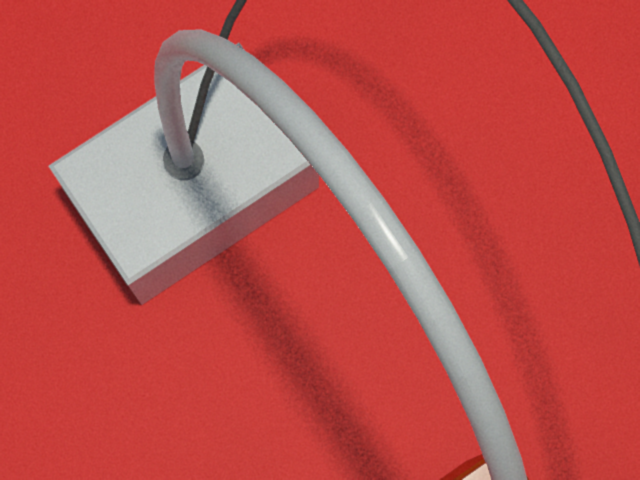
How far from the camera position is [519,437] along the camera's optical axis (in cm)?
77.4

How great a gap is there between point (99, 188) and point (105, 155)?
0.016 metres

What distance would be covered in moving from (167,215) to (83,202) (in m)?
0.039

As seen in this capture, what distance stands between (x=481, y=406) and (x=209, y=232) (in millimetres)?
317

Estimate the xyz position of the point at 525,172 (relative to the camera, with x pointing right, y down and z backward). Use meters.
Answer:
(0.103, -0.034, -0.798)

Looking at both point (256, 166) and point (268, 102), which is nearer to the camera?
point (268, 102)

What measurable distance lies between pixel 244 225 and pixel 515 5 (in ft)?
0.916

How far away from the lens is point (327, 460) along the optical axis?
2.529 ft

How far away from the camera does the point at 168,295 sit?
0.785 m

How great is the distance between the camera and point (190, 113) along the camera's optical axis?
732 mm

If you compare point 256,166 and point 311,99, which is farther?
point 311,99

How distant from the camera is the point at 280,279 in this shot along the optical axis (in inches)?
30.97

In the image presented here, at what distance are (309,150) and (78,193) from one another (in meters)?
0.322

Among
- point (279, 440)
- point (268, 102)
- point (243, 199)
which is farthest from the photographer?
point (279, 440)

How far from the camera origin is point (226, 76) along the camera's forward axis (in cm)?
46.0

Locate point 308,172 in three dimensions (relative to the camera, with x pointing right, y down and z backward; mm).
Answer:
(-5, -32, -744)

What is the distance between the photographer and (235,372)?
2.553 ft

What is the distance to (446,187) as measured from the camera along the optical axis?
2.612ft

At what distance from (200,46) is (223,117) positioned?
25.1 centimetres

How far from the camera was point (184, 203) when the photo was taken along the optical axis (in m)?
0.725

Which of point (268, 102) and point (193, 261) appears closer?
point (268, 102)

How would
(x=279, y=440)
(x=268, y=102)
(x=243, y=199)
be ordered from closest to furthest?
(x=268, y=102)
(x=243, y=199)
(x=279, y=440)

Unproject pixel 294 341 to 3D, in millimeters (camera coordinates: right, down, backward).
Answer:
(-13, 50, -781)
